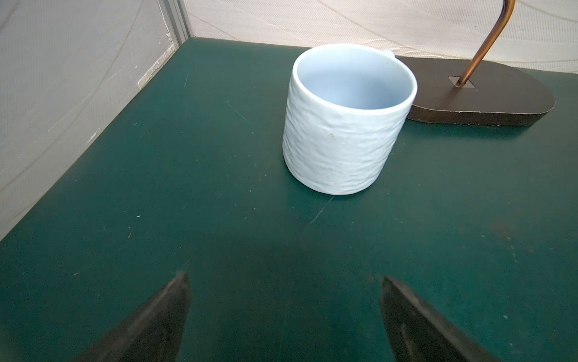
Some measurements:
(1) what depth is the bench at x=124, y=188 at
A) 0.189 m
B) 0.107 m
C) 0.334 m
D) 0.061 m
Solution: A
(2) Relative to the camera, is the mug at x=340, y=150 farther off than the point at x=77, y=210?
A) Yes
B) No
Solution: B
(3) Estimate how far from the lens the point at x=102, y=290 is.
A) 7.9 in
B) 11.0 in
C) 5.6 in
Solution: C
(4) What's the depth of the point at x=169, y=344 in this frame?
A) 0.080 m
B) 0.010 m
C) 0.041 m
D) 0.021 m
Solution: A
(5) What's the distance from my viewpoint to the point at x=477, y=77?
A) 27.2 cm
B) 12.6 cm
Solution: A
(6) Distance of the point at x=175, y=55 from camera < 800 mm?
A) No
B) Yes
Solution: B
